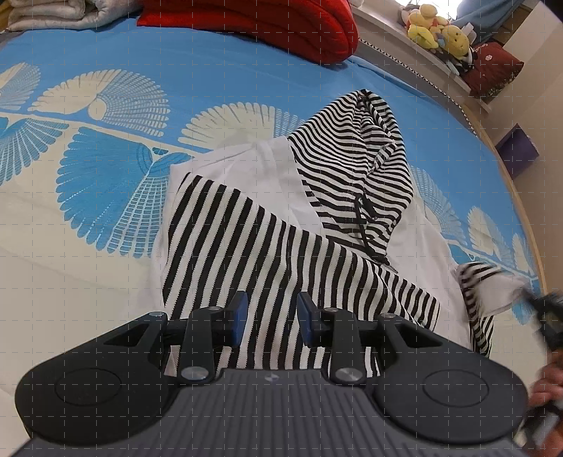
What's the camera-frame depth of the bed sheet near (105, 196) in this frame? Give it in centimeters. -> 25 cm
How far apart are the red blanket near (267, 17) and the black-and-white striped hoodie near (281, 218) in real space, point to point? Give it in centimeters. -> 52 cm
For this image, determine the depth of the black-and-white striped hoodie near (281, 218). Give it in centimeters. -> 32 cm
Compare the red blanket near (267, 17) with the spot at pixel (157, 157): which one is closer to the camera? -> the spot at pixel (157, 157)
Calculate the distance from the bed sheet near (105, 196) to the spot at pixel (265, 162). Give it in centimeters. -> 21 cm
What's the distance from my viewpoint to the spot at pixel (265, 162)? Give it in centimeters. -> 34 cm
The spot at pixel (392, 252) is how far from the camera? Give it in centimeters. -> 35 cm
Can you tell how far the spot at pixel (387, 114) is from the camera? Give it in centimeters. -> 48 cm
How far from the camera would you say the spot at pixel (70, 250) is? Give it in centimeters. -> 21 cm
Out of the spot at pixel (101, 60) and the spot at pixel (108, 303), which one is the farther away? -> the spot at pixel (101, 60)
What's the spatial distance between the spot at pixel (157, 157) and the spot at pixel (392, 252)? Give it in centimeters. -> 35 cm
